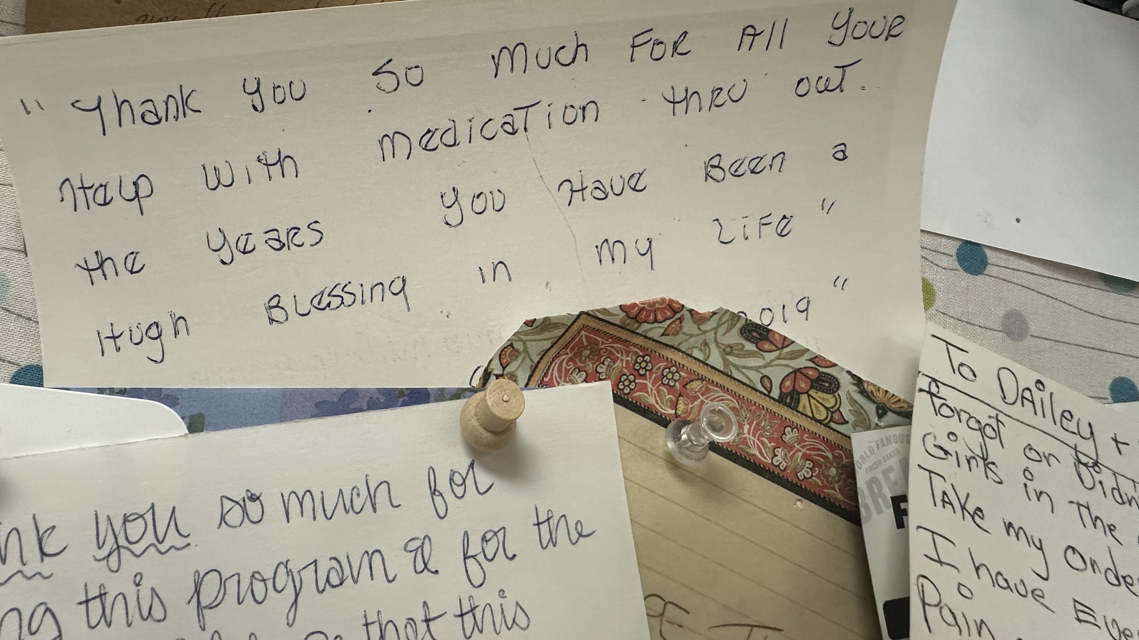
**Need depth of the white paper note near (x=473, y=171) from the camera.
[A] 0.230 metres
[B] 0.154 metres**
B

